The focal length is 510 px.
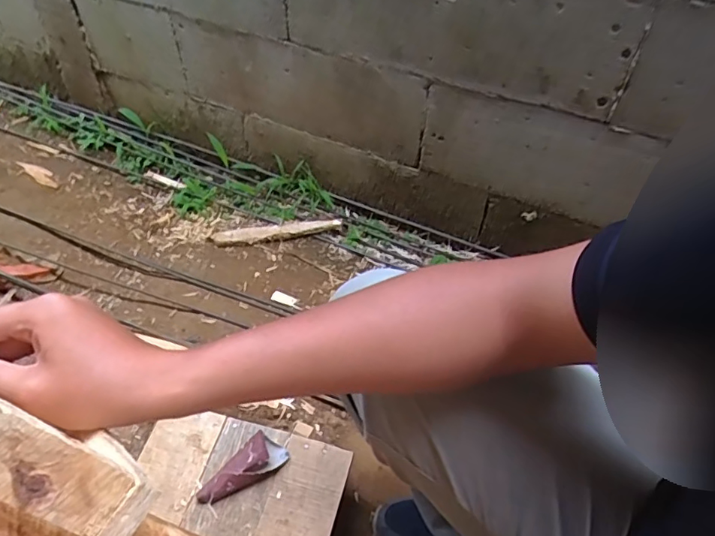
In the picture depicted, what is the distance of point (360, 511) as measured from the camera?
705 mm

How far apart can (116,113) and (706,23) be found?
1321 millimetres

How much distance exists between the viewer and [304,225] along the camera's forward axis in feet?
3.77

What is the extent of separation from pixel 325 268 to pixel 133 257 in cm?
41.9

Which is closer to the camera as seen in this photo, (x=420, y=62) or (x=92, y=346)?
(x=92, y=346)

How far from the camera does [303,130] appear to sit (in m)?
1.11

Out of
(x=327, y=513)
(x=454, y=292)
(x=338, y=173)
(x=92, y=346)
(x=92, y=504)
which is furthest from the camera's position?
(x=338, y=173)

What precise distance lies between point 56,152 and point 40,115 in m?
0.15

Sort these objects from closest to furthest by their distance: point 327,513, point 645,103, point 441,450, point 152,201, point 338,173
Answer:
point 441,450 → point 327,513 → point 645,103 → point 338,173 → point 152,201

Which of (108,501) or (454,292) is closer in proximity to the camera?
(108,501)

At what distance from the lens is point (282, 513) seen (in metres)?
0.63

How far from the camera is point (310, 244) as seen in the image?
114.4 cm

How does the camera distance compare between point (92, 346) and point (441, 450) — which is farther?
point (441, 450)

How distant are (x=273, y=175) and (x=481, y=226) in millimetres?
513

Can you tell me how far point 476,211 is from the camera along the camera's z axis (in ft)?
3.35

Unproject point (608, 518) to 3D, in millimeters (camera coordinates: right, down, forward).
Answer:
(201, 200, 410)

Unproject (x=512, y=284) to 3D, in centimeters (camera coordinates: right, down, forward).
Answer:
(10.9, 1.1, 36.1)

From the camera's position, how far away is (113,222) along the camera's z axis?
123.3 centimetres

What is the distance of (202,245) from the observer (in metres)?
1.17

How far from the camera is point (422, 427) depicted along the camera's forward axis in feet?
1.36

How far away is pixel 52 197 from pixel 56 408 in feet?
3.81

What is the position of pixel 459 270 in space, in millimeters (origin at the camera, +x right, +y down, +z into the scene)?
(75, 2, 379)

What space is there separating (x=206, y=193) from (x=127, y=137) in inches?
12.24
